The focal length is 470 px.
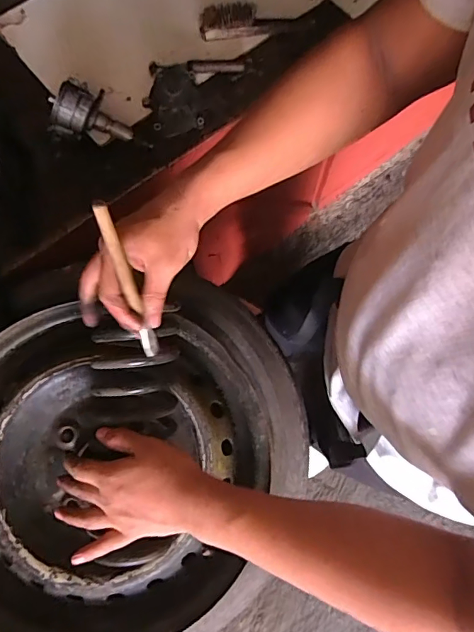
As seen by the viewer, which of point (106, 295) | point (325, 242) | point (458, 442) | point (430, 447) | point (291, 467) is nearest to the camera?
point (458, 442)

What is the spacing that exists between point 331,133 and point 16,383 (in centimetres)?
45.1

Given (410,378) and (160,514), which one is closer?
(410,378)

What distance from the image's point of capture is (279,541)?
363 millimetres

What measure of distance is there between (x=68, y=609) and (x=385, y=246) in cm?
50.1

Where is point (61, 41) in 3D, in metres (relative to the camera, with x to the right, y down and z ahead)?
(-0.327, -0.511, 0.874)

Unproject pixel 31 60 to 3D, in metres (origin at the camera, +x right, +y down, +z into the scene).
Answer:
(-0.371, -0.462, 0.847)

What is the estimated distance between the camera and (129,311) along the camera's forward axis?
406 mm

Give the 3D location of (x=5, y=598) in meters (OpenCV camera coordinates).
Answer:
(-0.249, 0.303, 0.504)

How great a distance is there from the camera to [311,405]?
1239mm

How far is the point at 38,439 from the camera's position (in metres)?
0.543

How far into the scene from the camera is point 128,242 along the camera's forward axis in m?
0.396

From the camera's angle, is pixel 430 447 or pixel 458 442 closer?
pixel 458 442

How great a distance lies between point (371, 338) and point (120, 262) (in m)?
0.211

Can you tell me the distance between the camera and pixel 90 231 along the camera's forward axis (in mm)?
789

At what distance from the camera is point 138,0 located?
916 mm

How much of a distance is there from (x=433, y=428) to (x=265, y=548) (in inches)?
6.27

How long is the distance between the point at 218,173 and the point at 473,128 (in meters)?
0.215

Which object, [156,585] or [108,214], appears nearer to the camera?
[108,214]

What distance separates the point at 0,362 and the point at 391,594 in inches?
18.40

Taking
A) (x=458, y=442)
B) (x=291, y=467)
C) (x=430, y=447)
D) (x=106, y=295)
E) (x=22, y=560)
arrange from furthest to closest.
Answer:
(x=291, y=467), (x=22, y=560), (x=106, y=295), (x=430, y=447), (x=458, y=442)

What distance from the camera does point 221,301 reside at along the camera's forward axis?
0.725m

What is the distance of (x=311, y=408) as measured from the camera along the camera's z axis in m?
1.236
